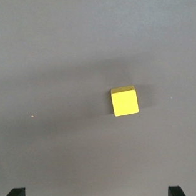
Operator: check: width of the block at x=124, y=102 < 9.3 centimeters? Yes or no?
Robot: yes
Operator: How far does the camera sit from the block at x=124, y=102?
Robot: approx. 0.479 meters
